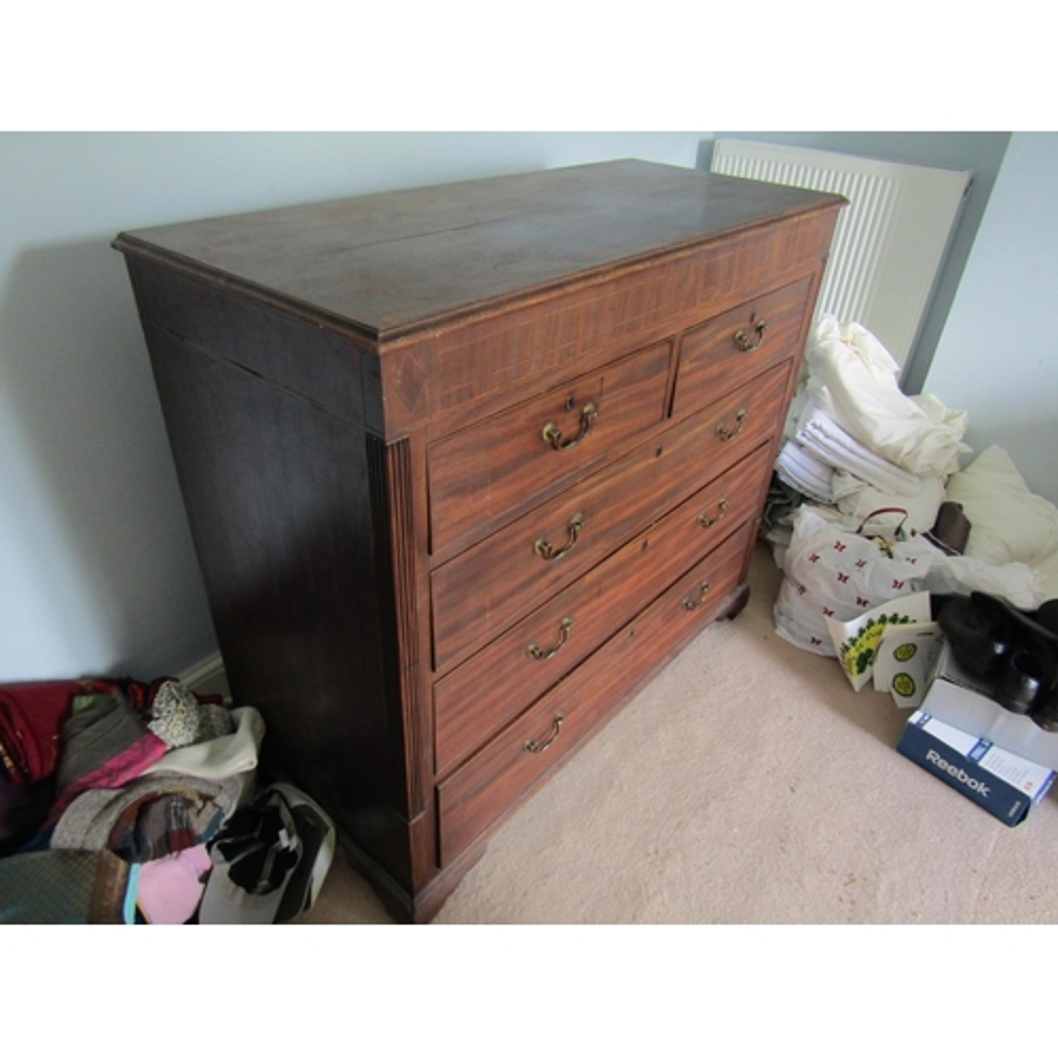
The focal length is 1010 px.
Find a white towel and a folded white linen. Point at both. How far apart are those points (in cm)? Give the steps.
White towel: at (851, 455), depth: about 268.6 cm
Folded white linen: at (881, 400), depth: about 271.0 cm
Offset in the image plane: about 17.2 cm
Depth offset = 271.0 - 268.6 = 2.4 cm
Straight-line distance = sqrt(offset in the image plane^2 + depth offset^2) = sqrt(17.2^2 + 2.4^2) = 17.4 cm
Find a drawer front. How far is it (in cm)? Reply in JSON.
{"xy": [593, 517], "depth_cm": 178.5}
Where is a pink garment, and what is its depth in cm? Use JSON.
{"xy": [113, 771], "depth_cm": 183.0}
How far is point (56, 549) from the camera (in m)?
1.844
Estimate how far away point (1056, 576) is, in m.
2.532
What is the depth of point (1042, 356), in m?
2.673
